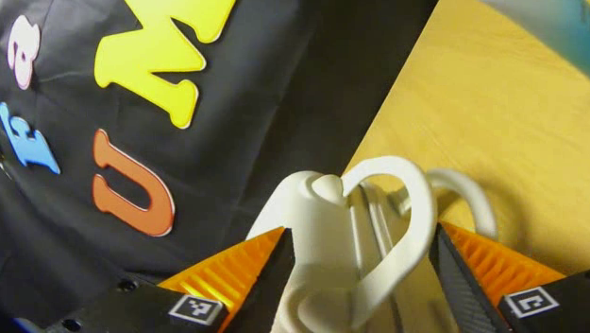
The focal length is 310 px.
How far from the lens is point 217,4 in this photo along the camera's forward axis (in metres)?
0.471

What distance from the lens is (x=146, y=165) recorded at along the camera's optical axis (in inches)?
26.93

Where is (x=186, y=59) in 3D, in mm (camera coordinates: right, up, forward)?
(-223, 221, 533)

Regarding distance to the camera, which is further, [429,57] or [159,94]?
[159,94]

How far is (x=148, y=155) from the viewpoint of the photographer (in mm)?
669

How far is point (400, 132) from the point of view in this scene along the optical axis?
1.418 ft

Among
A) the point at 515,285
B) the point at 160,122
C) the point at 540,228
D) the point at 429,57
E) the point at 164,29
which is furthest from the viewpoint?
the point at 160,122

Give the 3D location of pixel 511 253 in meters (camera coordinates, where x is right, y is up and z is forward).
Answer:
(0.084, -0.047, 0.098)

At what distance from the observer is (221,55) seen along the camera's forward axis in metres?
0.523

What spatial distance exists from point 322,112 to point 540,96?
16.03 inches

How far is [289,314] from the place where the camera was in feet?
0.426

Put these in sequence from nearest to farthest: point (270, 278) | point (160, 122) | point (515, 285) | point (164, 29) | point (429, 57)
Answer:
point (515, 285) < point (270, 278) < point (429, 57) < point (164, 29) < point (160, 122)

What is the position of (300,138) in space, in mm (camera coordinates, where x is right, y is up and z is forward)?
(11, 61, 591)

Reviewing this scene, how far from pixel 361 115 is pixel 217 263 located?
49.0 centimetres

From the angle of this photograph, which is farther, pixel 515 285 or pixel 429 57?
pixel 429 57

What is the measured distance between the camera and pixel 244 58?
0.520m

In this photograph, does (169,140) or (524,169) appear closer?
(524,169)

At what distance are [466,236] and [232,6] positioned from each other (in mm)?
541

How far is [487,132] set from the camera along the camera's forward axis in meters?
0.248

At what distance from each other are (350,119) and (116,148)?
22.99 inches

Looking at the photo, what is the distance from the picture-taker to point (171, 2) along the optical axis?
0.477m

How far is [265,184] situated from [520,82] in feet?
1.747

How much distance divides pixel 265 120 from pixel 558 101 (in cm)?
49.2
